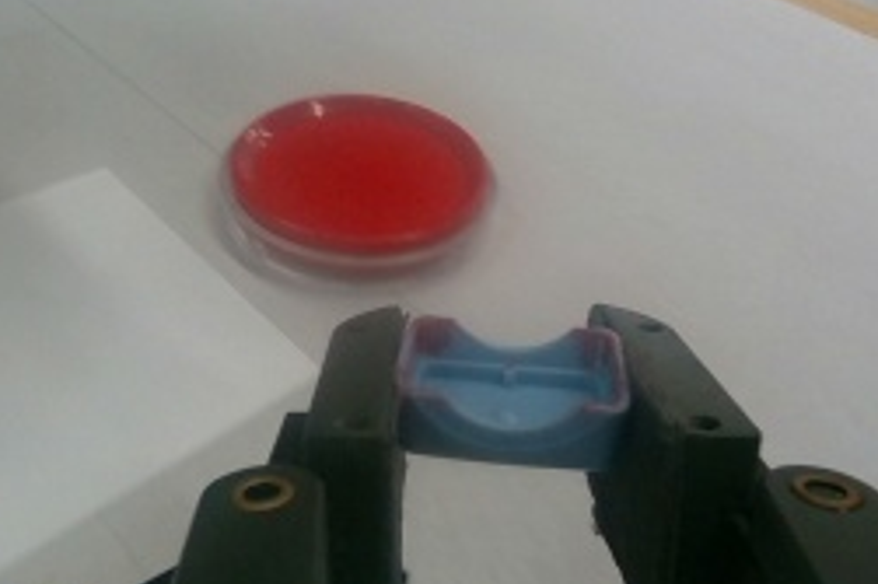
From the camera, how far is the small blue curved clip at (512, 400)? In centimetres, please. 7.7 centimetres.
What is the real-world size of the small blue curved clip at (512, 400) at its longest? In centimetres, please. 2.3 centimetres.
I need the width of the small blue curved clip at (512, 400). In centimetres, please. 1.2 centimetres.
